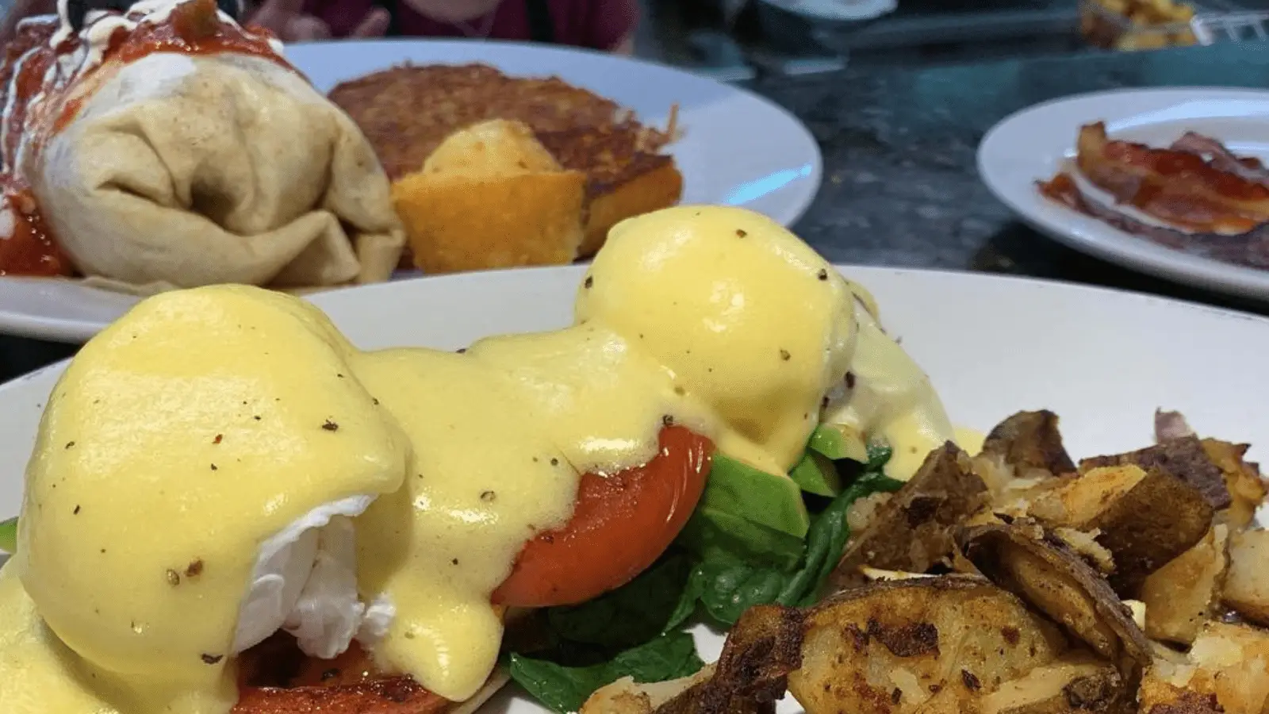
Looking through the camera, the roasted potato chunk at pixel (1060, 589) is about 29 cm away.
Measured point to point, the tomato slice at pixel (612, 527) and the flour tortilla wrap at pixel (215, 178) are 18 cm apart.
From the viewpoint of this photo, the avocado slice at pixel (739, 539) is 34 cm away.
The flour tortilla wrap is at a depth of 44 cm.
Going straight from the avocado slice at pixel (739, 539) to the roasted potato chunk at pixel (1060, 589) covers 7 cm.
